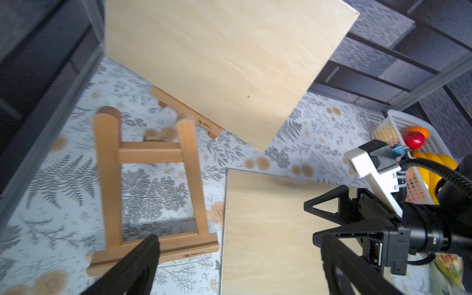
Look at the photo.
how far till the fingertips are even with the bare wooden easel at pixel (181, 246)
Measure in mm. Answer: 116 mm.
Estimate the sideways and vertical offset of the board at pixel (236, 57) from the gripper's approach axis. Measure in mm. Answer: Left: 3 mm and up: 86 mm.
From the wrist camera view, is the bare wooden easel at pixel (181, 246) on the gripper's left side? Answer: Yes.
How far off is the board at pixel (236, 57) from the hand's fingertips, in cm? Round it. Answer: 32 cm.
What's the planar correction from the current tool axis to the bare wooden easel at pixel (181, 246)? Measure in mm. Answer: Left: 97 mm and down: 179 mm.
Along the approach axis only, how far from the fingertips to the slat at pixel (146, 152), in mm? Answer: 93 mm.
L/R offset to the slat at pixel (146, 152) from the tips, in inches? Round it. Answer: Left: 4 in.
